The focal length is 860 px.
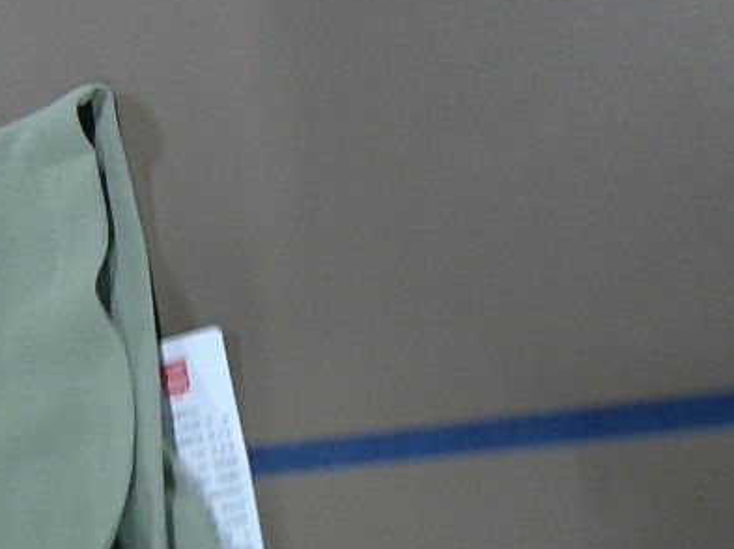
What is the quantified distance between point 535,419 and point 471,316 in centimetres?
3.4

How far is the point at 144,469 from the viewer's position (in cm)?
27.4

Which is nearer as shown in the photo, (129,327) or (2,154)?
(129,327)

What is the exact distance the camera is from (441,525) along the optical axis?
0.249 metres

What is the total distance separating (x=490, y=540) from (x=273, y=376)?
82 millimetres

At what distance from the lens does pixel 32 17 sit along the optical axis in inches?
12.66

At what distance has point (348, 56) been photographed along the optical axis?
0.274m

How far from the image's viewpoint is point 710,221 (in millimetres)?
234

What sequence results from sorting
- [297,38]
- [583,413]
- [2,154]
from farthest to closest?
[2,154], [297,38], [583,413]

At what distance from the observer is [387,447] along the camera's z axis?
257 millimetres

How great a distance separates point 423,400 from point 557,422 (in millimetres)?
39

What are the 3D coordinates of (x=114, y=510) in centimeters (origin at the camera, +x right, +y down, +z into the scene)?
(-8.0, 7.5, 27.6)

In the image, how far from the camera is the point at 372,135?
26.8 cm

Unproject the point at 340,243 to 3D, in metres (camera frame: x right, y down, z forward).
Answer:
(-0.008, -0.010, 0.267)

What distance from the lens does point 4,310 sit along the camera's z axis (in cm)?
30.9

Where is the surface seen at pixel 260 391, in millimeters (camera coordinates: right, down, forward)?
(-33, 37, 272)

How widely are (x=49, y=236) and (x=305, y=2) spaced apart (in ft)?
0.394

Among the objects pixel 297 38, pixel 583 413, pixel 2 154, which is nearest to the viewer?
pixel 583 413

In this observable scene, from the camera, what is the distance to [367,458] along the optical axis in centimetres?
25.8

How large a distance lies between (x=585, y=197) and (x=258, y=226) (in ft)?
0.336

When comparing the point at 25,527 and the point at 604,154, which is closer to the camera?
the point at 604,154

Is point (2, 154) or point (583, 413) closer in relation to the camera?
point (583, 413)

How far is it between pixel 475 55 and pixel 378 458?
12.5 centimetres
